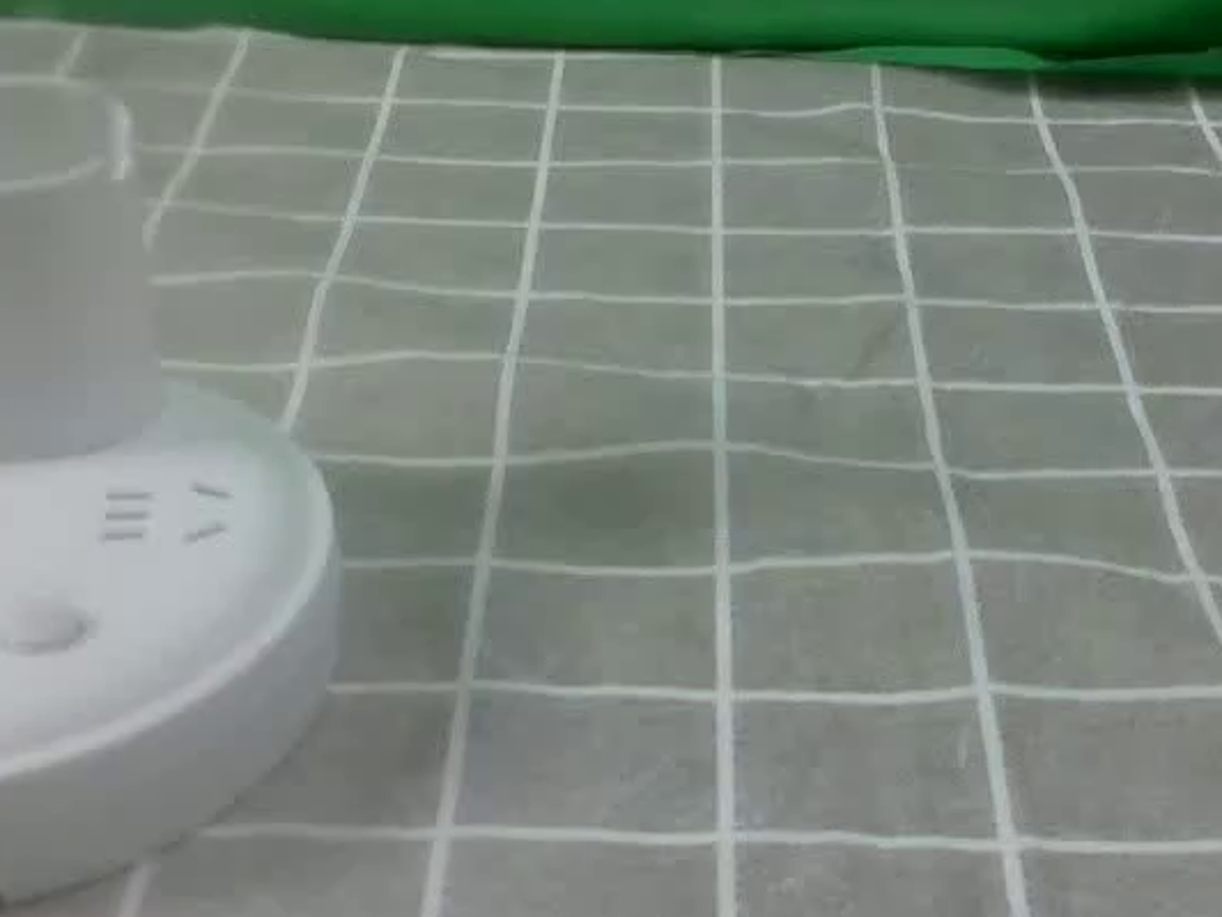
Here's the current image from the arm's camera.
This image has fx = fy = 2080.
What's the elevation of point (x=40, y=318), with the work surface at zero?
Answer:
5.7 cm
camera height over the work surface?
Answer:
24.0 cm
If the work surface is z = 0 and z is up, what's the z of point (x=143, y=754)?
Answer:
1.8 cm
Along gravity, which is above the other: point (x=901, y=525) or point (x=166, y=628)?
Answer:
Point (x=166, y=628)
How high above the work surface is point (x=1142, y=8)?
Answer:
2.0 cm
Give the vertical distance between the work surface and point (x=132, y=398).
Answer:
3.5 cm
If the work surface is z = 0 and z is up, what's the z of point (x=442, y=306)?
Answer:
0.0 cm
